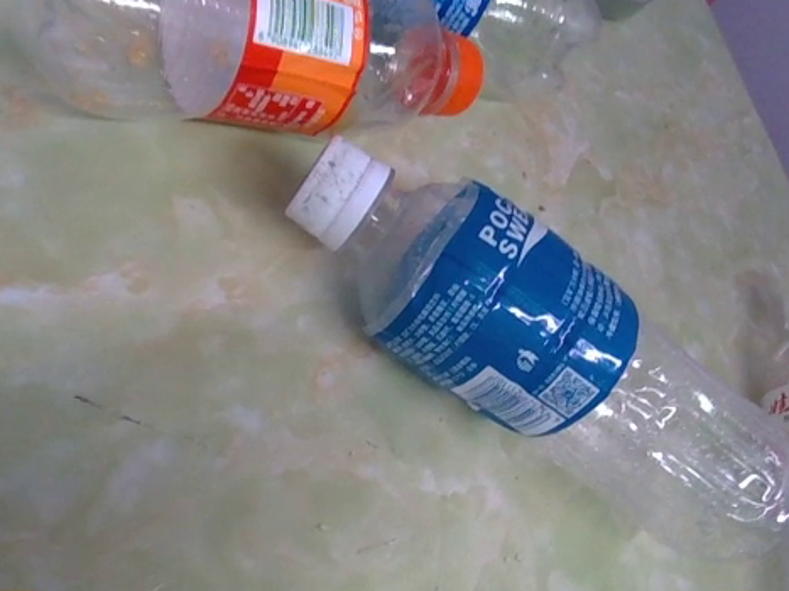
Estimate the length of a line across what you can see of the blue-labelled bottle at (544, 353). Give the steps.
Actual size ≈ 5.8 cm
Edges: (497, 422), (601, 272)
Size in the image = √((601 − 497)² + (422 − 272)²) = 183 px
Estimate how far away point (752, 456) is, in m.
0.228
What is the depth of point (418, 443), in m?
0.231
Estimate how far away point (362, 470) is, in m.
0.215
